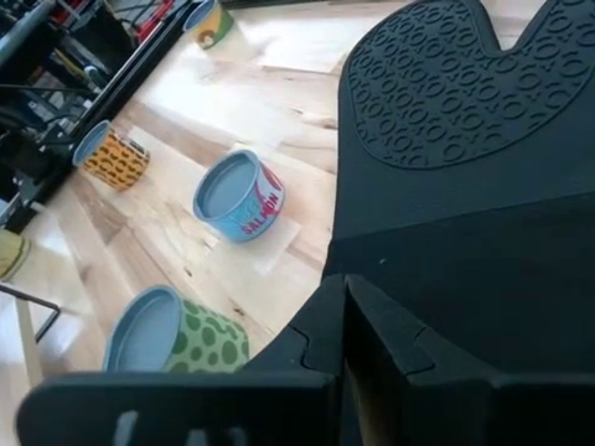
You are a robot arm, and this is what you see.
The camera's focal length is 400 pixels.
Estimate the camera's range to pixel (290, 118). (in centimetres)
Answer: 36.3 cm
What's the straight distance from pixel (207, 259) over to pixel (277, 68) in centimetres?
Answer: 22.4 cm
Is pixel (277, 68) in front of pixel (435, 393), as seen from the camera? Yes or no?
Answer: no
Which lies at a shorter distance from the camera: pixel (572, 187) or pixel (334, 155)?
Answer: pixel (572, 187)
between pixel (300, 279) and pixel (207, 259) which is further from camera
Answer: pixel (207, 259)
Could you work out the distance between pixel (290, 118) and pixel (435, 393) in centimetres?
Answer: 33.5 cm
